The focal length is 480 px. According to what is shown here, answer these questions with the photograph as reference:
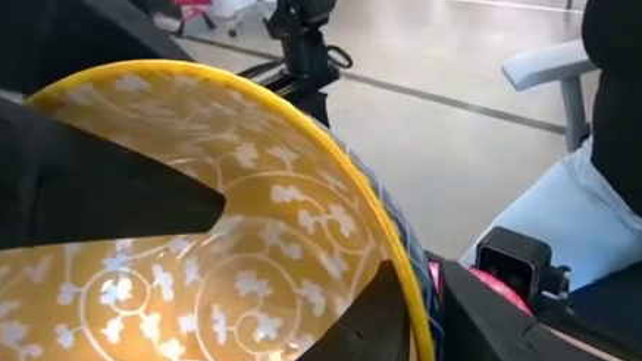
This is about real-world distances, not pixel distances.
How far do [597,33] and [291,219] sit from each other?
0.585 meters

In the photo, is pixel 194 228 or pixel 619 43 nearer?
pixel 194 228

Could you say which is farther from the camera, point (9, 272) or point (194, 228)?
point (9, 272)

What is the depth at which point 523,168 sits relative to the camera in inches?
73.42

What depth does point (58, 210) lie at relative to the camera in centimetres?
9.9

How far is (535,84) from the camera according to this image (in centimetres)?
80.6

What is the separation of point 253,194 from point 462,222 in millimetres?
1621

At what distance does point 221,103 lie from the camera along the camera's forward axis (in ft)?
0.394

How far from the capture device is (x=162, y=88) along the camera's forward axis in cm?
12.0

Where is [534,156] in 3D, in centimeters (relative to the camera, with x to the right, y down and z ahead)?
(89.7, -10.3, 191.6)

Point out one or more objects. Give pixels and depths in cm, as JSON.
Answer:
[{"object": "yellow bowl", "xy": [184, 282], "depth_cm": 15.8}]

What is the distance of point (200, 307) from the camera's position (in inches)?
6.21

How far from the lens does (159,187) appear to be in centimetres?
10.8

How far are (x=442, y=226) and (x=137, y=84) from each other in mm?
1632

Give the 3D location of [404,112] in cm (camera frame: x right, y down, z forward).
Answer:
(43.0, -34.6, 240.3)

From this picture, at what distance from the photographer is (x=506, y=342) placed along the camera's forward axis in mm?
65

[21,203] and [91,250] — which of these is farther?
[91,250]

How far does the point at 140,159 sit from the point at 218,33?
3985 mm
